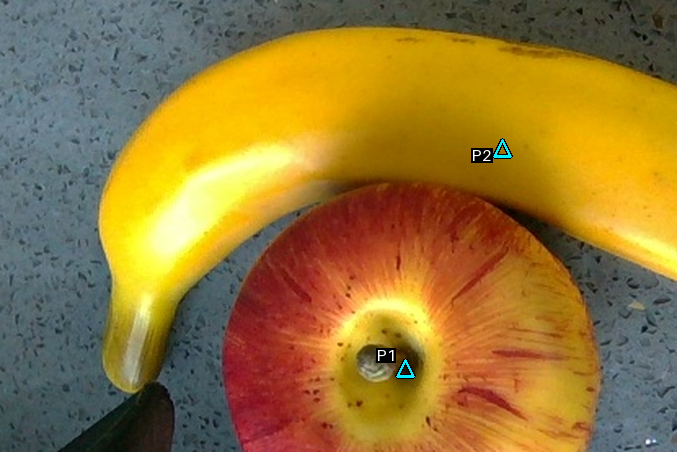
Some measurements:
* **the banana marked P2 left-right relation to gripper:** Right.
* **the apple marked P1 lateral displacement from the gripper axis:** 0.3 cm to the left.
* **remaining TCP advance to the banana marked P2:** 4.4 cm.
